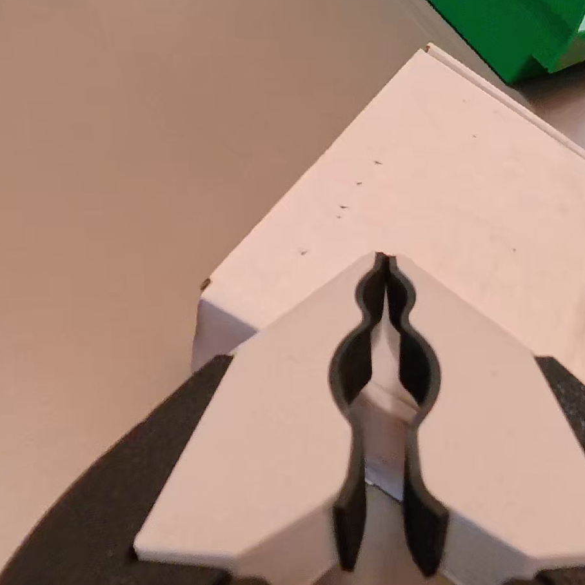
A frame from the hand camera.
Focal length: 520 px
distance from camera to the spot at pixel (418, 579)?
About 6.3 inches
the depth at the spot at pixel (412, 158)?
About 6.9 inches
Could you check which is nearer to the camera, the spot at pixel (69, 355) or the spot at pixel (384, 77)?
The spot at pixel (69, 355)
How distant is the spot at pixel (412, 158) from the spot at pixel (69, 355)?
About 5.0 inches
Estimate the true distance between the spot at pixel (384, 77) and the spot at pixel (224, 280).
About 7.8 inches
Under 3 inches from the camera, the spot at pixel (340, 208)? Answer yes or no.
No
Can you tell how far the spot at pixel (116, 346) is from the camera?
About 7.1 inches
